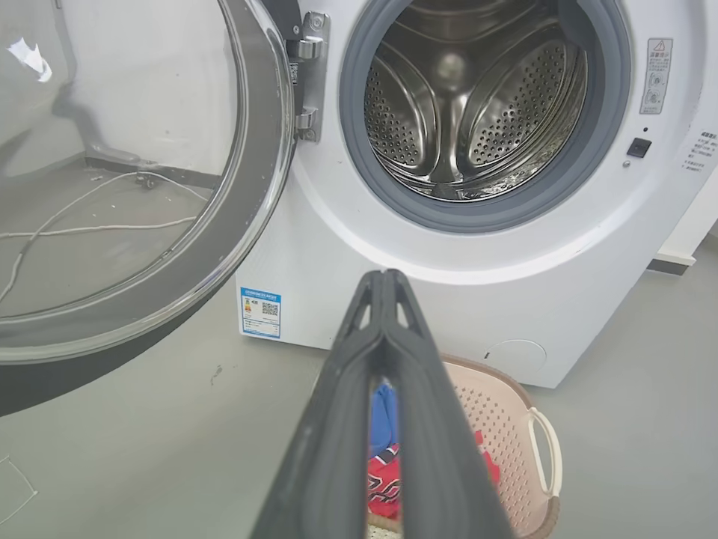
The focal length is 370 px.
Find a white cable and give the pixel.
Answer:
(62, 229)

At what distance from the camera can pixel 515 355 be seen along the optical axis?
0.64 meters

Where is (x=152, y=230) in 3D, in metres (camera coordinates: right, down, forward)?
(-0.179, -0.034, 0.330)

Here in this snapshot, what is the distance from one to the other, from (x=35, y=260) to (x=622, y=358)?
3.347ft

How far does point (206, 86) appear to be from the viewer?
0.29 m

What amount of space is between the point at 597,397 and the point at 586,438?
111mm

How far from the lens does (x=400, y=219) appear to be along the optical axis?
1.730 ft

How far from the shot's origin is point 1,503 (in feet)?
1.54

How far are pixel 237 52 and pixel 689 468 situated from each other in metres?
0.93

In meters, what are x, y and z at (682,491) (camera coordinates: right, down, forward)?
(0.551, 0.382, 0.569)

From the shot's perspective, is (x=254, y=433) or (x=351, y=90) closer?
(x=351, y=90)

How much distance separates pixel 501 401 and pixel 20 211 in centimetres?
57.7

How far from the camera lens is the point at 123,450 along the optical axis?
546 mm

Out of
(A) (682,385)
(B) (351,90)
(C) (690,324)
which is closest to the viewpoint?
(B) (351,90)

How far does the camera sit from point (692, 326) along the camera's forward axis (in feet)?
3.06

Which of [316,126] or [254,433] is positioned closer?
[316,126]

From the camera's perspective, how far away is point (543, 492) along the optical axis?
41.5 cm

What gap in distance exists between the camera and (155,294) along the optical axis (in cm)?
32.5

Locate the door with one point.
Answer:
(62,186)
